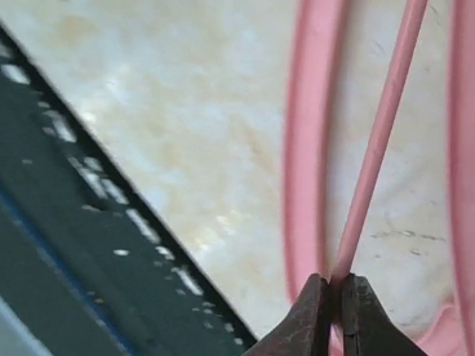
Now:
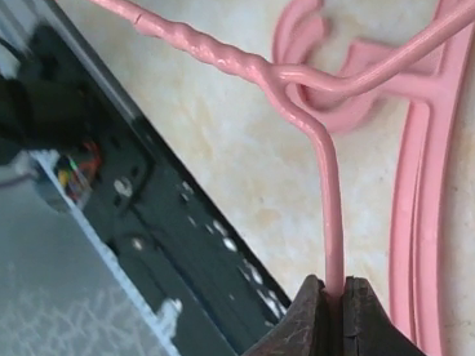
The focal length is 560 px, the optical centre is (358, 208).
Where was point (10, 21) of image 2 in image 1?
out of view
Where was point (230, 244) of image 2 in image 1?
[16, 73]
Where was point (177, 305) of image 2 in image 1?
out of view
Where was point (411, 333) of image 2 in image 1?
[316, 243]
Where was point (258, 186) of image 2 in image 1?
out of view
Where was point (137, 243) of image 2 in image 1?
out of view
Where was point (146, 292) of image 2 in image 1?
out of view
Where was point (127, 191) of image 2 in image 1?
out of view
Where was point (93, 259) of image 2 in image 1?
out of view
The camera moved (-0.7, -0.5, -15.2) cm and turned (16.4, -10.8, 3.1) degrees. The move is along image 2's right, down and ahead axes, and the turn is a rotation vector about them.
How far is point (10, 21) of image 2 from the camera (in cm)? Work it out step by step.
Match in image 1: out of view, so can't triangulate
Depth by eye ≈ 54.9 cm
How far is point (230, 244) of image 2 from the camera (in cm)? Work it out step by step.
Match in image 1: (16, 73)
Lens distortion: small
Without the rotation = (16, 73) rotated by (-16.4, 10.8, -3.1) degrees = (151, 255)
Parallax in x = 151 − 230 = -79 px
Pixels from centre = 151 − 358 = -207 px
Depth = (focal length × move right − pixels from centre × move ahead) ÷ parallax = (560 × (-0.7) − (-207) × (-15.2)) ÷ (-79) = (-392 − 3146.4) ÷ (-79) = -3538.4 ÷ (-79) = 44.8 cm
